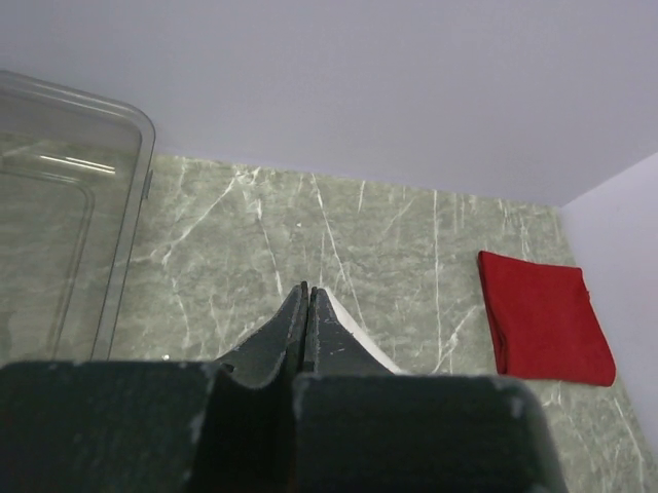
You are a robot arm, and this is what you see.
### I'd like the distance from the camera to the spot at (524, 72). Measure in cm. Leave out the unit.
50.7

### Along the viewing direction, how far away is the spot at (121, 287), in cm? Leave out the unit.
36.9

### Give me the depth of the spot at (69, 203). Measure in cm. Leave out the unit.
46.8

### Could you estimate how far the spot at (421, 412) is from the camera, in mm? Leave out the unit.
32

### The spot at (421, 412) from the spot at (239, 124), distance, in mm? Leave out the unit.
537

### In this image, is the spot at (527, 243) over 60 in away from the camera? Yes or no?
no

